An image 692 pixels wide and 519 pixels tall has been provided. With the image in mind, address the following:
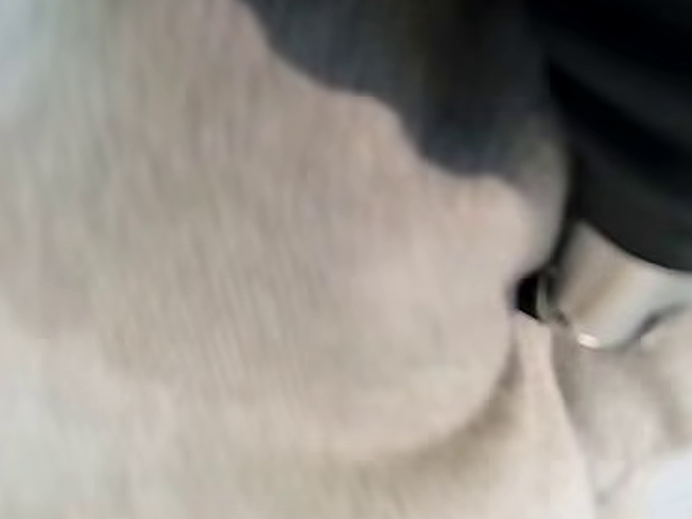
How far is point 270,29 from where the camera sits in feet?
0.26

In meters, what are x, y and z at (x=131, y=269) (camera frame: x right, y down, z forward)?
(-0.030, 0.001, 0.092)

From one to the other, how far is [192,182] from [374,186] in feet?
0.08

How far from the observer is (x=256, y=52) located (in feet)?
0.27

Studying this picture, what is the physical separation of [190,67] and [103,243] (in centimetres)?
2.8

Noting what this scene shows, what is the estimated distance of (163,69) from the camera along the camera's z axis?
0.08 m

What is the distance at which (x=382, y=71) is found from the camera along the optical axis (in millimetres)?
81

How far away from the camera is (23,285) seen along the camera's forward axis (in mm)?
93

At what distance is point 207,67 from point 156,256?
0.03 m

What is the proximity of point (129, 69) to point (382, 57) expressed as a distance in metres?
0.03

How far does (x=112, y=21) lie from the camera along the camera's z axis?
0.08 metres

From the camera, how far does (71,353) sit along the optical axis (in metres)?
0.10

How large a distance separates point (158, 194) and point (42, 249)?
1.8cm

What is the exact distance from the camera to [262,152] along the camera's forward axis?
0.281ft

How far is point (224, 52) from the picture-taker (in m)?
0.08

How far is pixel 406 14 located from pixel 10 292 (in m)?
0.07

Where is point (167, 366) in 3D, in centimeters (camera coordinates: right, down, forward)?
(-2.6, 1.6, 9.5)

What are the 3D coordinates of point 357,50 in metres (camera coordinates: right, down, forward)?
(0.001, -0.029, 0.080)
